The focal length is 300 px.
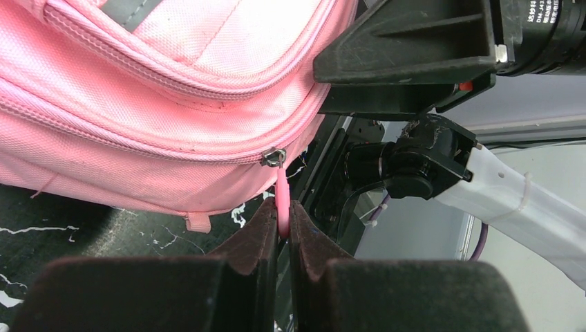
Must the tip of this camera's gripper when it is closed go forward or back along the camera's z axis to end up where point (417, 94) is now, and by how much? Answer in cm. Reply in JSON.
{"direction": "forward", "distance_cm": 4.2}

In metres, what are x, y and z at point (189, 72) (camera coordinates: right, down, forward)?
(-0.036, -0.036, 0.110)

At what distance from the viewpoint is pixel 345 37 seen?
5.65 inches

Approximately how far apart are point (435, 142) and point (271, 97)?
234mm

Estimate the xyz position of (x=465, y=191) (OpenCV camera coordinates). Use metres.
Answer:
(0.182, 0.023, 0.304)

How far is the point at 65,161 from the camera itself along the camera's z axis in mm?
119

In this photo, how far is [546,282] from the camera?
0.64m

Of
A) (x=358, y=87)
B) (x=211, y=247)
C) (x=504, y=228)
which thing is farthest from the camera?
(x=504, y=228)

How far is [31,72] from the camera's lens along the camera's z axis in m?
0.10

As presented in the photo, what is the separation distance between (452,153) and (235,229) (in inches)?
9.33

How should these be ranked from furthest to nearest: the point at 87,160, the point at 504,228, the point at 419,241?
the point at 419,241 → the point at 504,228 → the point at 87,160

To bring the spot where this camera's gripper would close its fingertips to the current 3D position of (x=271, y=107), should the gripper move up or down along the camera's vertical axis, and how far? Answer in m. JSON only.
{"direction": "up", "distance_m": 0.047}

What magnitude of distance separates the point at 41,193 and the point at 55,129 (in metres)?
0.12

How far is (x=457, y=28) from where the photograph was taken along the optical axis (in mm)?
143

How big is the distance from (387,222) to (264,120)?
1.344 ft

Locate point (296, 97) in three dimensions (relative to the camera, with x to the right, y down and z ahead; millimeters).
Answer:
(5, -36, 148)

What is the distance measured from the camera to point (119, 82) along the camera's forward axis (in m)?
0.11

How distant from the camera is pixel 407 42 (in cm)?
14.7

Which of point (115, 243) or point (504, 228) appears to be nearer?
point (115, 243)

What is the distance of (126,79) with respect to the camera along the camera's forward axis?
112 mm

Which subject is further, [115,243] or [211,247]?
[211,247]

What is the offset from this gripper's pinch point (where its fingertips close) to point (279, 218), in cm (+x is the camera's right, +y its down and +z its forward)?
(-0.1, 0.2, -3.0)

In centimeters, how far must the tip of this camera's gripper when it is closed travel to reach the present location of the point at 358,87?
9.3

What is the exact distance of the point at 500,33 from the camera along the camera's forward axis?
0.468 feet

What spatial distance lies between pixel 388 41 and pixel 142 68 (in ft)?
0.37

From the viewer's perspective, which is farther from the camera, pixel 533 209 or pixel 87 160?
pixel 533 209
